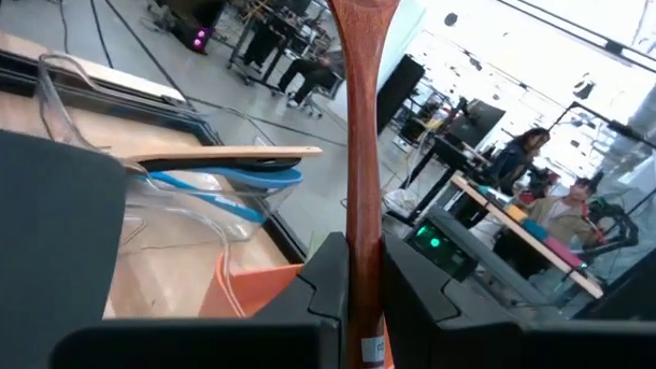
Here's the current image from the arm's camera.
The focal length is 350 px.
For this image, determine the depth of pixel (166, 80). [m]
3.23 m or so.

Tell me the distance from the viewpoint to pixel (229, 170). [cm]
Estimated at 41 cm.

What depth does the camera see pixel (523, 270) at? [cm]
Looks like 343 cm.

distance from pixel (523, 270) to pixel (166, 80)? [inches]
Looks like 153 in.

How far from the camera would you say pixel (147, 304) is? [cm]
The camera is 30 cm from pixel (147, 304).

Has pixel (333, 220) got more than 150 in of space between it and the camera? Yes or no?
no

